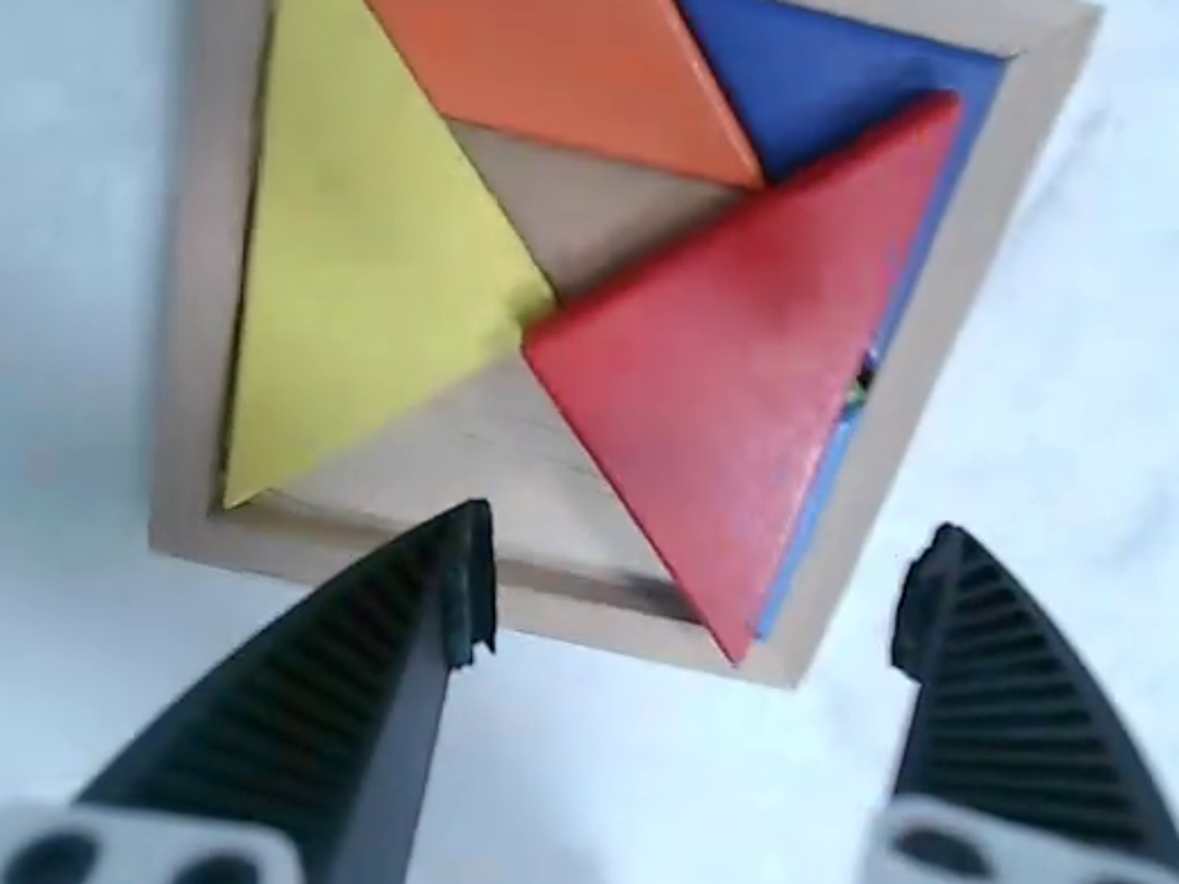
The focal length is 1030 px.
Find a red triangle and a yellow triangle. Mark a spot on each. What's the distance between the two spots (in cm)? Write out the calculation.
Red triangle: pixel (750, 364), depth ~ 16.2 cm
Yellow triangle: pixel (355, 264), depth ~ 16.0 cm
Difference in the image plane ~ 6.4 cm
Depth difference = 16.2 - 16.0 = 0.2 cm
Total distance = sqrt(difference in the image plane**2 + depth difference**2) = sqrt(6.4**2 + 0.2**2) = 6.4 cm
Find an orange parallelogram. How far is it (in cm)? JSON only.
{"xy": [523, 21], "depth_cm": 14.7}
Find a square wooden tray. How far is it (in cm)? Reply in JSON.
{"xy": [219, 171], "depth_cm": 16.2}
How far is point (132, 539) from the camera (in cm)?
20.0
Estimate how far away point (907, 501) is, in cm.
18.7
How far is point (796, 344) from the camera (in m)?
0.16
